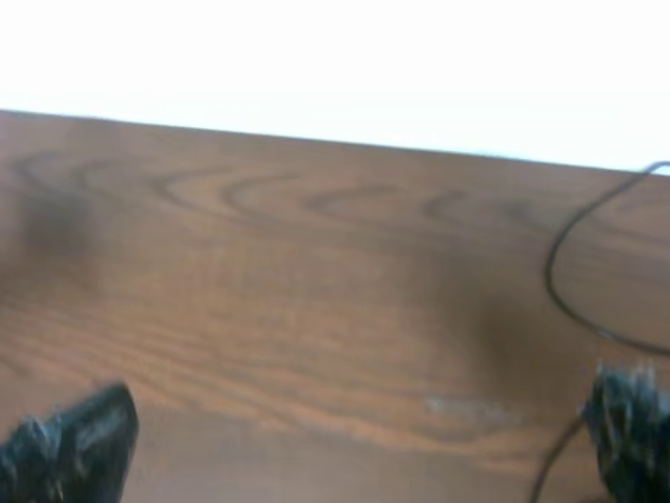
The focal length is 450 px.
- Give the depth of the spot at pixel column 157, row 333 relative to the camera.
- Somewhere near 45 cm.
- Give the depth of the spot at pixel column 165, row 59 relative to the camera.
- Somewhere near 54 cm.
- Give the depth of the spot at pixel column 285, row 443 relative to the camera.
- Somewhere near 39 cm.
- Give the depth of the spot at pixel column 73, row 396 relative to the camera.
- Somewhere near 42 cm.
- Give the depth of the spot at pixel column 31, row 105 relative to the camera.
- Somewhere near 65 cm.
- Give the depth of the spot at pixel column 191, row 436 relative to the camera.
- Somewhere near 40 cm.
